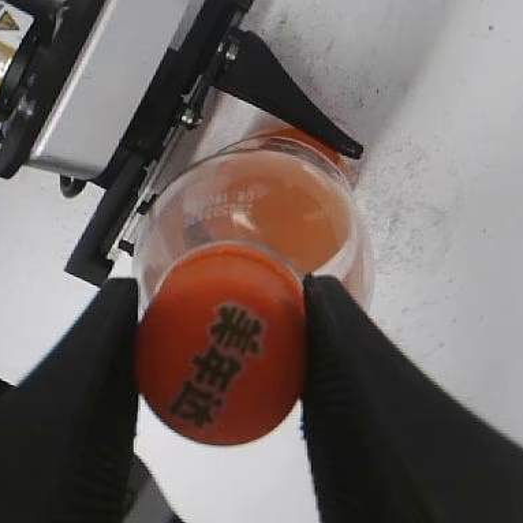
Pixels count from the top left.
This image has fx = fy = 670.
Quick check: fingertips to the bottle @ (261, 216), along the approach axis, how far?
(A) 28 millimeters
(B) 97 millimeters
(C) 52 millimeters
(A)

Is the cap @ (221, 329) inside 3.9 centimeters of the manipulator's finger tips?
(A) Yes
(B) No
(A)

